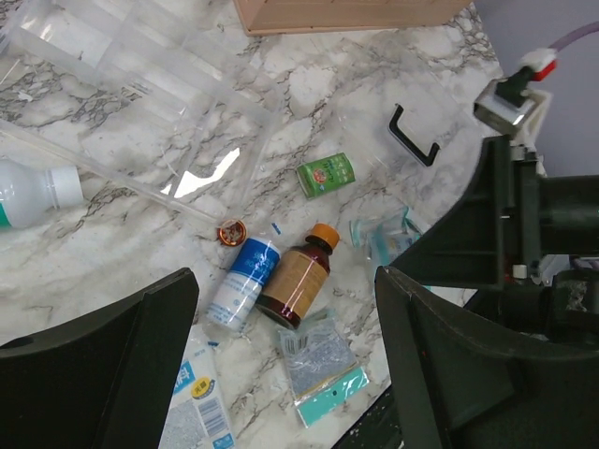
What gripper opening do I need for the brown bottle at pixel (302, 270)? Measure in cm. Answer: Maybe 4.2 cm.
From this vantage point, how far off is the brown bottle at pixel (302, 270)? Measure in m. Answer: 0.321 m from the camera.
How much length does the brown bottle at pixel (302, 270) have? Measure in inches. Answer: It's 4.0 in long.
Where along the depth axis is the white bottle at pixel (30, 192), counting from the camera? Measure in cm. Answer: Depth: 23.3 cm.
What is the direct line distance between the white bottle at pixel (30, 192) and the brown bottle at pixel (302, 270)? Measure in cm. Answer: The distance is about 20.5 cm.
